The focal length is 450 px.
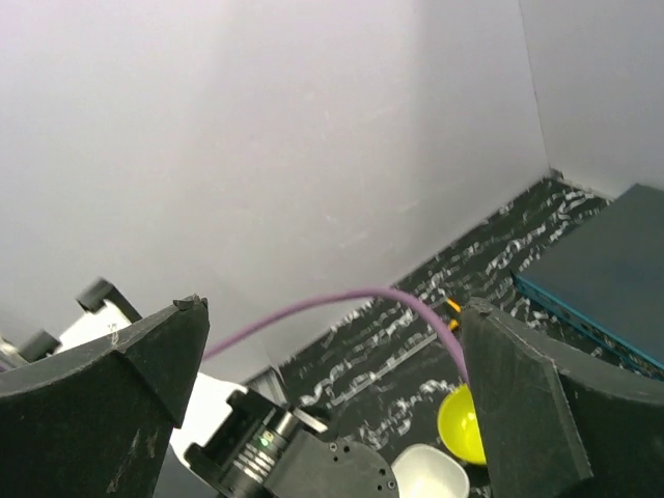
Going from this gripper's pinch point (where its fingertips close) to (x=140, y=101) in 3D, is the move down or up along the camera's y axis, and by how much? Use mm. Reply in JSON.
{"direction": "up", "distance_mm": 216}

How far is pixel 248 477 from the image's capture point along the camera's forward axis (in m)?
0.294

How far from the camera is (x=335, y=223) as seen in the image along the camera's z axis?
2.667ft

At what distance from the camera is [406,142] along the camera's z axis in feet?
2.636

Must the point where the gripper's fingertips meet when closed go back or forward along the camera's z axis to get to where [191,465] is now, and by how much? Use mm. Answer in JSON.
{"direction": "forward", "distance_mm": 155}

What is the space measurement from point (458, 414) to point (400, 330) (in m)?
0.217

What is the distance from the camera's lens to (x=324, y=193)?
77.8 cm

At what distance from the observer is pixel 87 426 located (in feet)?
0.275

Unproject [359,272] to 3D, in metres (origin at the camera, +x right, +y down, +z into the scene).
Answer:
(0.055, 0.046, 0.879)

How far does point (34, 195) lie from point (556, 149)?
0.933m

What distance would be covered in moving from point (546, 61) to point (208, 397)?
82.2cm

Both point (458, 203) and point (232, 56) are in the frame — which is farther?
point (458, 203)

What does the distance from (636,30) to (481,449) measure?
25.14 inches

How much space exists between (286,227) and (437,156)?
316mm

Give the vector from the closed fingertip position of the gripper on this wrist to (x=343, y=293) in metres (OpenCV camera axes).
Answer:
(0.025, 0.067, 0.733)

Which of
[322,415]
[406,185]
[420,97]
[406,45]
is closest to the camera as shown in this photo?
[322,415]

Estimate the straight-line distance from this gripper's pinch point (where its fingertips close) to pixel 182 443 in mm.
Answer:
228

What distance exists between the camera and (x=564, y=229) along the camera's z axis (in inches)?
32.54

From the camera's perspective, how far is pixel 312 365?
0.849 meters

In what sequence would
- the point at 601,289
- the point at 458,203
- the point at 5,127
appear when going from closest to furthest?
the point at 5,127 → the point at 601,289 → the point at 458,203

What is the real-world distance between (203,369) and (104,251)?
28.3 centimetres

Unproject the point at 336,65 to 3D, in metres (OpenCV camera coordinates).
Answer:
(0.008, -0.283, 0.697)

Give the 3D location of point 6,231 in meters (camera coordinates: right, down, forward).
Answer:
(-0.432, -0.023, 0.616)

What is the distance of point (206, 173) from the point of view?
2.248 feet

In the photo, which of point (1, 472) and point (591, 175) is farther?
point (591, 175)

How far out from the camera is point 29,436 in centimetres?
6.9
